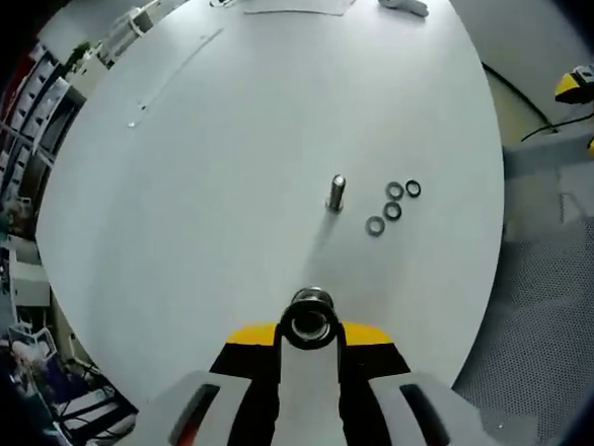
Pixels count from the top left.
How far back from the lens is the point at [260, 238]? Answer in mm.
210 millimeters

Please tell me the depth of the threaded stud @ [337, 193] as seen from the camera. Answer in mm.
167 millimeters

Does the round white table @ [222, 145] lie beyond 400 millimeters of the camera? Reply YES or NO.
NO

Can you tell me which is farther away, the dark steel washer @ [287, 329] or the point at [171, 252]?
the point at [171, 252]

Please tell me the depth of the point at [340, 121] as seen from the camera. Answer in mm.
227 millimeters

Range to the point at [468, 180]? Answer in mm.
196 millimeters

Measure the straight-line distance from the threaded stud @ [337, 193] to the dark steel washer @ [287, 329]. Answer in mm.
112 millimeters

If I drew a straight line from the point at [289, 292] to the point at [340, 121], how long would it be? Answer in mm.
196 millimeters

